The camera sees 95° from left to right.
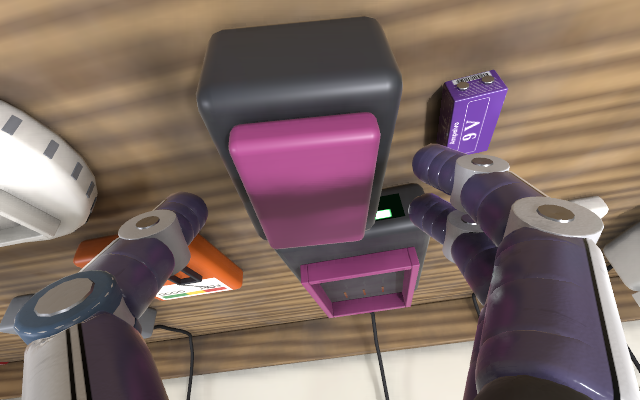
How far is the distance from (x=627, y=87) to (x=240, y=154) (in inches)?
8.74

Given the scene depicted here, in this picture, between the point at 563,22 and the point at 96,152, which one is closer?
the point at 563,22

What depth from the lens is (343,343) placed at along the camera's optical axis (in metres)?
0.536

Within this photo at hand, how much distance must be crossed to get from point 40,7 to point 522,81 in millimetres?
222

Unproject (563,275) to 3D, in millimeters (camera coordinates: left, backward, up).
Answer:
(-43, -52, -13)

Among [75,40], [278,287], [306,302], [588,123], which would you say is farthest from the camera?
[306,302]

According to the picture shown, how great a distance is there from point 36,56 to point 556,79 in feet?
0.832

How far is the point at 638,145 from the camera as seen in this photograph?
0.711 feet

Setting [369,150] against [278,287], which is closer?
[369,150]

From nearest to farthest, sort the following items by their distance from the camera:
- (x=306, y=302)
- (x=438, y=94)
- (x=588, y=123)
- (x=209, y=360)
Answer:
(x=438, y=94)
(x=588, y=123)
(x=306, y=302)
(x=209, y=360)

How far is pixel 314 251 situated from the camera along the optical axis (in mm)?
223

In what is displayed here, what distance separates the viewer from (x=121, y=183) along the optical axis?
0.201 m

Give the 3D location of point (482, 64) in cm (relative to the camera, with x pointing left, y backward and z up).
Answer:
(-8.2, -15.1, 6.9)

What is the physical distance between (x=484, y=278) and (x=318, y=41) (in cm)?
9.9

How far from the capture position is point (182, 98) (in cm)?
15.1

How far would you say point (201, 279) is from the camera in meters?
0.281

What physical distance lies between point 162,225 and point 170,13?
0.086m

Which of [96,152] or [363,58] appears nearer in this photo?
[363,58]

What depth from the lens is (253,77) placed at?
3.93 inches

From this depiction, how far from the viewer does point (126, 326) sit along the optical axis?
6.8cm

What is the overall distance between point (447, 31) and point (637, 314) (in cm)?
62.0

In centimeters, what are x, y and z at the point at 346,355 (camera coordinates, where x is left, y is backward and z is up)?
(-4.7, -52.6, -27.5)

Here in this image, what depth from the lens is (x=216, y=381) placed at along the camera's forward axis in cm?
56.0
